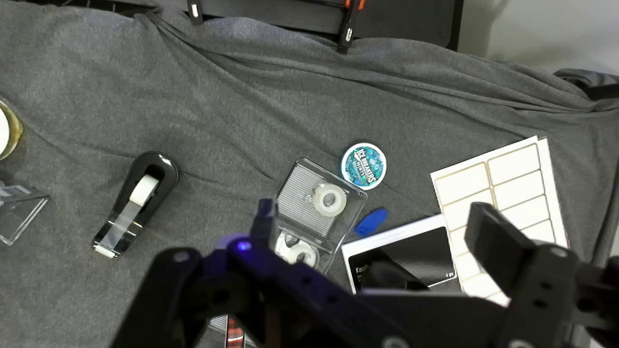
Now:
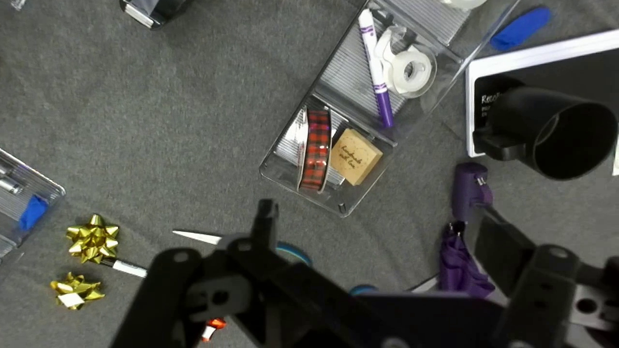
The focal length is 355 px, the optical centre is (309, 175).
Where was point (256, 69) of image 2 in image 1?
hidden
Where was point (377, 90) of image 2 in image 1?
hidden
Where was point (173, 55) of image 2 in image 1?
[128, 262]
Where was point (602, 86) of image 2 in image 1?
[435, 251]
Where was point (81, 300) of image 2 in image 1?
out of view
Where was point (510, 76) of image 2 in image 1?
[372, 252]
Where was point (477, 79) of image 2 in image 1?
[349, 257]
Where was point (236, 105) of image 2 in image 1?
hidden
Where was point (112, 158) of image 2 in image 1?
[72, 347]
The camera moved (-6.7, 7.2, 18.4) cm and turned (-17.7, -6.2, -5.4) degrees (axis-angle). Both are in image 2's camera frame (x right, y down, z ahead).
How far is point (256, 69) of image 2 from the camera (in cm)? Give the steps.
Same point in image 1: hidden, so can't triangulate
Depth ≈ 42.1 cm
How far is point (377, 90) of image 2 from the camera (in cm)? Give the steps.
Same point in image 1: hidden, so can't triangulate
Depth ≈ 40.7 cm
